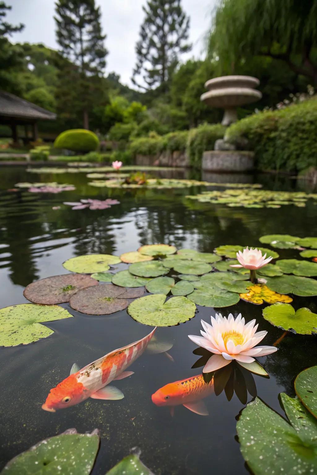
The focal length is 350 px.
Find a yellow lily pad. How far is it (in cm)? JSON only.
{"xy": [263, 295], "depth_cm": 87.9}
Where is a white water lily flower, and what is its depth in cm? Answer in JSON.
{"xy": [231, 341], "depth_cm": 61.1}
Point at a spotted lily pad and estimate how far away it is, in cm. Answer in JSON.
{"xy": [103, 298], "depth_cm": 86.4}
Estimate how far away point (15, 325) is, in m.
0.751
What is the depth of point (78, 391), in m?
0.578
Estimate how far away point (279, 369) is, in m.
0.648
